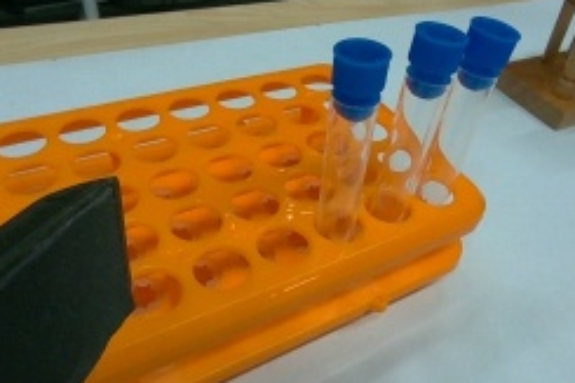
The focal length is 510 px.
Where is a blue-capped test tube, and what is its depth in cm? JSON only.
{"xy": [360, 55], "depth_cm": 14.4}
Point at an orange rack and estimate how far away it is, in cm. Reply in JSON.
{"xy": [247, 285], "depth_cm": 15.8}
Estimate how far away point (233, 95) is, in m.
0.245
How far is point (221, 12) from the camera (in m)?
0.466
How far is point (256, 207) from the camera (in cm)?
19.0
